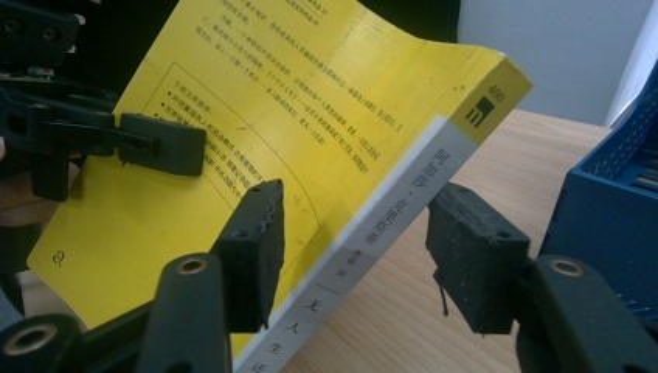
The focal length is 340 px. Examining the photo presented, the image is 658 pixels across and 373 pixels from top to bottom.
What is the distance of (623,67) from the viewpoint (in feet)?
4.462

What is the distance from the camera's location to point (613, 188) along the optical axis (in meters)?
0.185

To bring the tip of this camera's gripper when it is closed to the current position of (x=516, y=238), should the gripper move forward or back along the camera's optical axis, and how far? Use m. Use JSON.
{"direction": "back", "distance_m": 0.044}

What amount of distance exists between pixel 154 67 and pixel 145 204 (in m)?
0.067

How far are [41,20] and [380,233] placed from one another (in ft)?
0.644

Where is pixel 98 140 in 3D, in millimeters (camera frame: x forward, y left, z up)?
(149, 102, 20)

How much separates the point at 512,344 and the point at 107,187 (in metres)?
0.247

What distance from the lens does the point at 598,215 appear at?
0.196 metres

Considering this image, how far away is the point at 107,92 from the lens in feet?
0.669

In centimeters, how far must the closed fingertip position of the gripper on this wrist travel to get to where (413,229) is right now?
20.2

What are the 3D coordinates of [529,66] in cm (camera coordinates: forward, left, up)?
(162.3, -97.8, 58.1)

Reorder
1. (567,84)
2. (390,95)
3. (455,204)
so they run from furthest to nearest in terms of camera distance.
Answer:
1. (567,84)
2. (390,95)
3. (455,204)

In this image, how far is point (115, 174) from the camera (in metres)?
0.169

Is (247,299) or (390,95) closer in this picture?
(247,299)

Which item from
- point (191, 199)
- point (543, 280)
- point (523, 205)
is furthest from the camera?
point (523, 205)

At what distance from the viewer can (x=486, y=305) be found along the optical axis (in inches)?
2.85

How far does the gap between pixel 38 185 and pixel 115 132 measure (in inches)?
1.88

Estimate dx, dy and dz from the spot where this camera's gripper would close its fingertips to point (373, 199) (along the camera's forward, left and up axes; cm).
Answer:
(-0.9, -0.5, 0.2)

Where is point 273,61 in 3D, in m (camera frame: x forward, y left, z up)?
(0.149, 0.024, 0.055)

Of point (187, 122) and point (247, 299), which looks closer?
point (247, 299)

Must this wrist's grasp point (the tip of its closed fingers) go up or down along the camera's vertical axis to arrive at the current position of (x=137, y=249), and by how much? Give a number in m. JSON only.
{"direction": "down", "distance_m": 0.025}

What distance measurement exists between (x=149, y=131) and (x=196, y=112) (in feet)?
0.073

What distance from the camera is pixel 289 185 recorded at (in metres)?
0.138

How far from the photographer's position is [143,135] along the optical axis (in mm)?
152

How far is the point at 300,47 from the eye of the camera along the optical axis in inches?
5.72

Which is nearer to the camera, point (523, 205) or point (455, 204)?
point (455, 204)
